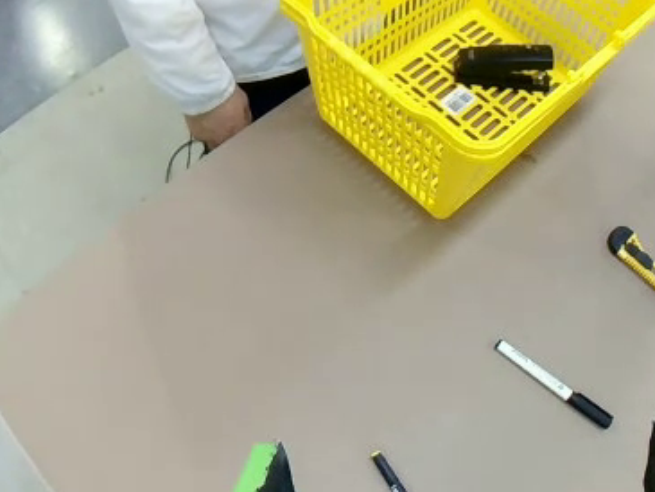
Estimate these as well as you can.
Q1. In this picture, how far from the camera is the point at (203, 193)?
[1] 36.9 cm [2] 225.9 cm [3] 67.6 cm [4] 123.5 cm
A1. 3

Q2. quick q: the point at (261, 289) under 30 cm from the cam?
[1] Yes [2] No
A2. 2

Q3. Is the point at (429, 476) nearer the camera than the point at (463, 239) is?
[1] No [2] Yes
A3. 2

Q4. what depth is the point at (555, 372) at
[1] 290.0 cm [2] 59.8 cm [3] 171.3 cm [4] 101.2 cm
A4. 2

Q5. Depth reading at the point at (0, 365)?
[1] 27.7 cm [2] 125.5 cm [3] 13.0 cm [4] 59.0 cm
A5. 4

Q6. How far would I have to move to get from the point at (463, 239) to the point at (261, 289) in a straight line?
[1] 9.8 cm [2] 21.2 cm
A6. 2

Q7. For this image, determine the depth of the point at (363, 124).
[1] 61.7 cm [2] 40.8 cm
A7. 1

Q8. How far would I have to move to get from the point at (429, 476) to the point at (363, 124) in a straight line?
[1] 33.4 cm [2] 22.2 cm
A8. 1

